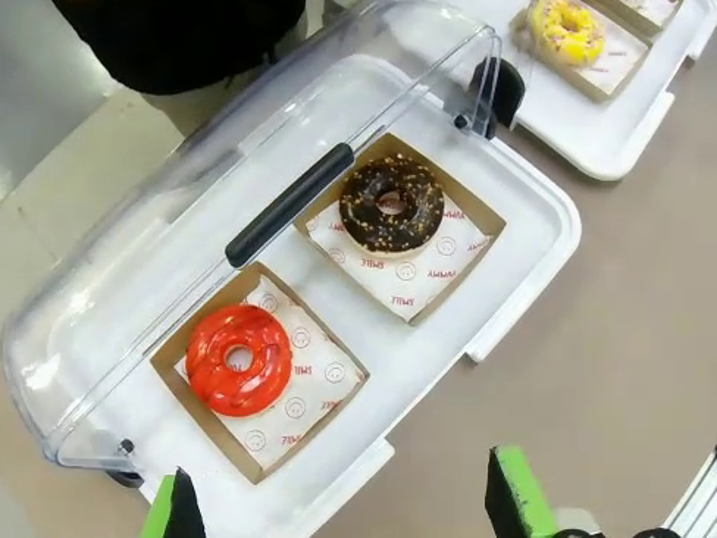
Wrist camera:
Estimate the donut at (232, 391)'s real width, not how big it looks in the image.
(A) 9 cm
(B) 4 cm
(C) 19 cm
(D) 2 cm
A
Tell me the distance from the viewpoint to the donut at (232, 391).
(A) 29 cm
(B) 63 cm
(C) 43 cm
C
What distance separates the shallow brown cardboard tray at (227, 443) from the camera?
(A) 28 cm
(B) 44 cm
B
